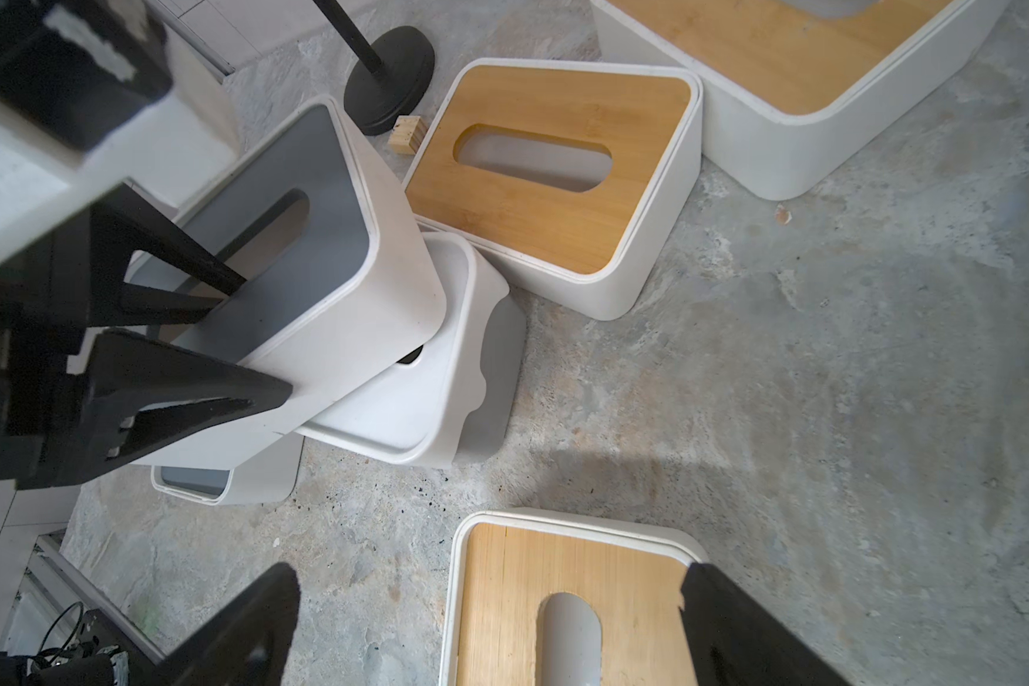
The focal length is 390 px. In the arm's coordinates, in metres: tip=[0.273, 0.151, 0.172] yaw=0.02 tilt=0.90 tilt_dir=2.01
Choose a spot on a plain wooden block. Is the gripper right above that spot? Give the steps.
Plain wooden block: pixel (408, 134)
Spot straight below the gripper: (595, 544)
Gap right in the image ≈ -0.160 m
Gap up in the image ≈ 0.332 m
Image right, in the arm's axes = (cos(yaw), sin(yaw)) = (cos(0.02), sin(0.02)) = (1.000, 0.020)
Image up, in the arm's axes = (-sin(yaw), cos(yaw)) = (-0.020, 1.000)
Move = gap right × image right + gap up × image up = -0.160 × (1.000, 0.020) + 0.332 × (-0.020, 1.000) = (-0.167, 0.329) m
Target = tip + move = (0.273, 0.151) + (-0.167, 0.329) = (0.106, 0.480) m
Distance to move = √((-0.167)² + 0.329²) = 0.369 m
Lined up (within 0.02 m)? 0.369 ≥ 0.02, so no
